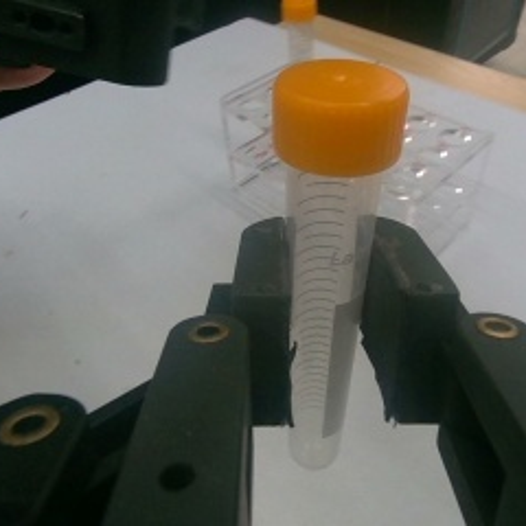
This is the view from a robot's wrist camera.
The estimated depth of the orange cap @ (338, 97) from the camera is 6.0 cm.
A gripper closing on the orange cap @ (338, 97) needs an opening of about 1.7 cm.
